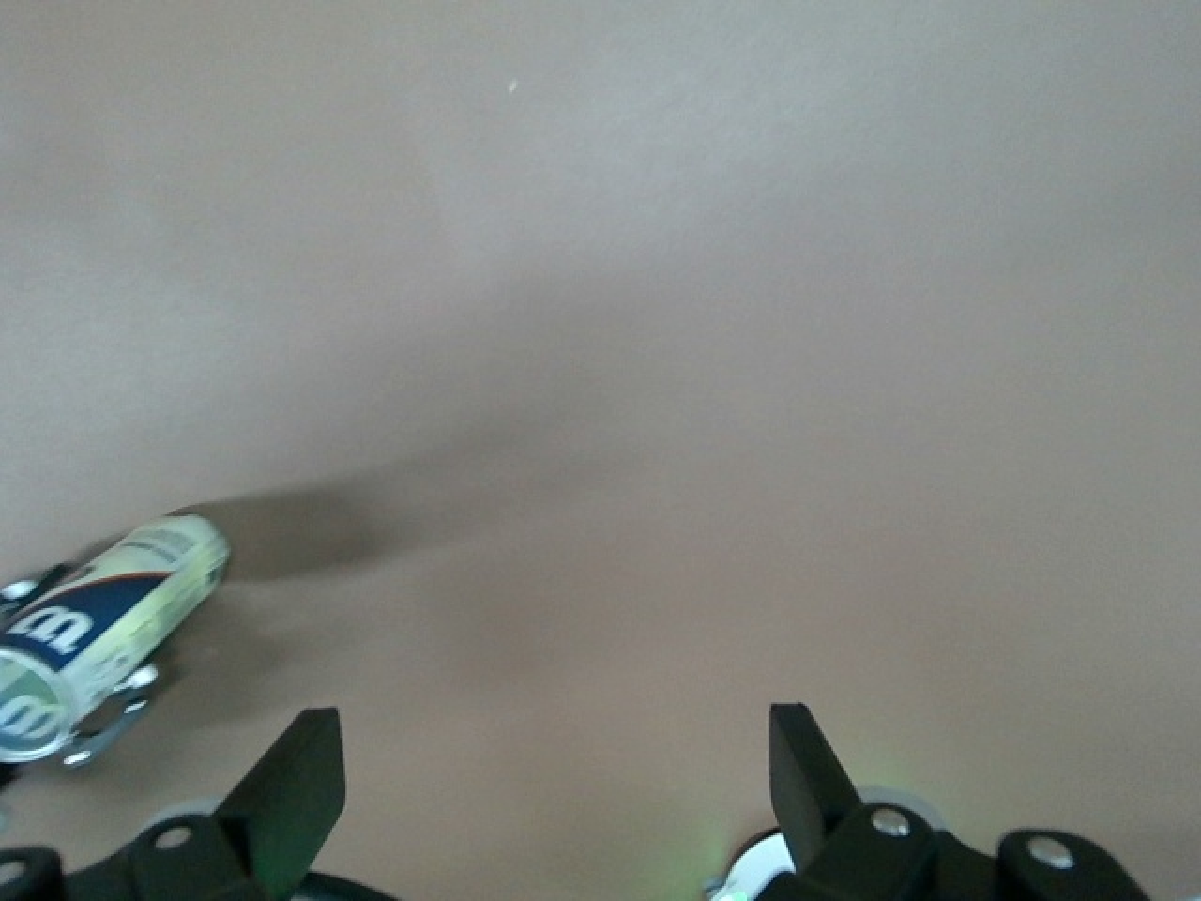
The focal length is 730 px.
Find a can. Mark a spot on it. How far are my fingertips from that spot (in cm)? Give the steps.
Where the fingertips would meet: at (556, 718), depth ≈ 16.4 cm
Can: at (68, 648), depth ≈ 42.4 cm
Forward = object depth - fingertip depth = 42.4 - 16.4 = 26.0 cm
Right of the fingertips ≈ -30.6 cm
Down from the fingertips ≈ 5.5 cm
Straight-line distance = sqrt(forward^2 + right^2 + down^2) = sqrt(26.0^2 + (-30.6)^2 + 5.5^2) = 40.5 cm
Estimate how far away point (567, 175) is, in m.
0.52
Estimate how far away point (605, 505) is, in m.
0.60
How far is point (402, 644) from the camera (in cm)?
64.1
